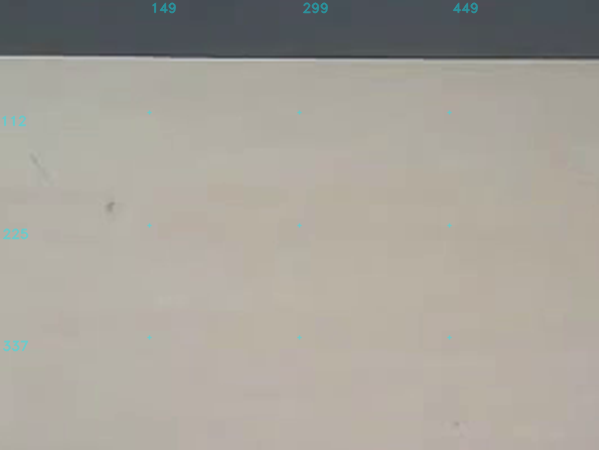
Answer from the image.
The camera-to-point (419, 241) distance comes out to 50.5 centimeters.
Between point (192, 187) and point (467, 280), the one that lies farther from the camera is point (192, 187).
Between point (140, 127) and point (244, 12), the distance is 34.3 centimeters.
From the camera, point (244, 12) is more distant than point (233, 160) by 35.2 centimeters.
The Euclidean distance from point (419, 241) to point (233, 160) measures 12.0 centimeters.
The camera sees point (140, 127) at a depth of 60.9 centimeters.
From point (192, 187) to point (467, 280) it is 15.1 centimeters.
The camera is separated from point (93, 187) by 55.2 centimeters.
